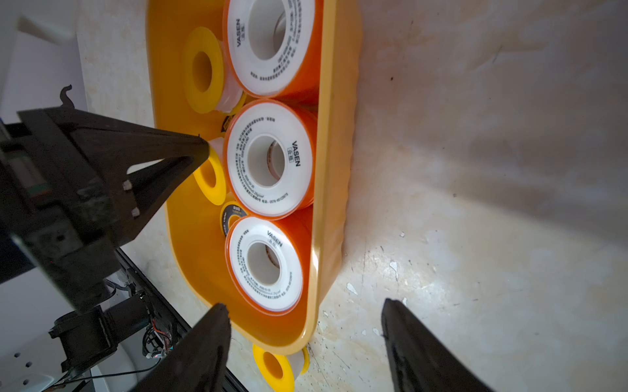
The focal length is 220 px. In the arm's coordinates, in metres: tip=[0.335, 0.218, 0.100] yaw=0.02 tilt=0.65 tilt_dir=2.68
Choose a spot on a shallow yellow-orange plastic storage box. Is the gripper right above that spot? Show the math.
Shallow yellow-orange plastic storage box: pixel (282, 334)
Spot straight below the gripper: (373, 242)
Gap right in the picture ~ -0.043 m
Gap up in the picture ~ -0.054 m
Picture right, in the arm's axes = (cos(yaw), sin(yaw)) = (cos(0.02), sin(0.02)) = (1.000, 0.020)
Picture up, in the arm's axes = (-sin(yaw), cos(yaw)) = (-0.020, 1.000)
Move = gap right * picture right + gap up * picture up = -0.043 * (1.000, 0.020) + (-0.054) * (-0.020, 1.000) = (-0.042, -0.055) m
Target = tip + move = (0.335, 0.218) + (-0.042, -0.055) = (0.293, 0.163) m
Length of the move = sqrt((-0.042)**2 + (-0.055)**2) = 0.069 m
Lined up (within 0.02 m)? 0.069 >= 0.02, so no
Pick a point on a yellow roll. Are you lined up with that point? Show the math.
Yellow roll: pixel (280, 368)
Spot straight below the gripper: (373, 242)
Gap right in the picture ~ -0.085 m
Gap up in the picture ~ -0.146 m
Picture right, in the arm's axes = (cos(yaw), sin(yaw)) = (cos(0.02), sin(0.02)) = (1.000, 0.020)
Picture up, in the arm's axes = (-sin(yaw), cos(yaw)) = (-0.020, 1.000)
Move = gap right * picture right + gap up * picture up = -0.085 * (1.000, 0.020) + (-0.146) * (-0.020, 1.000) = (-0.082, -0.148) m
Target = tip + move = (0.335, 0.218) + (-0.082, -0.148) = (0.253, 0.070) m
Length of the move = sqrt((-0.082)**2 + (-0.148)**2) = 0.169 m
Lined up (within 0.02 m)? 0.169 >= 0.02, so no
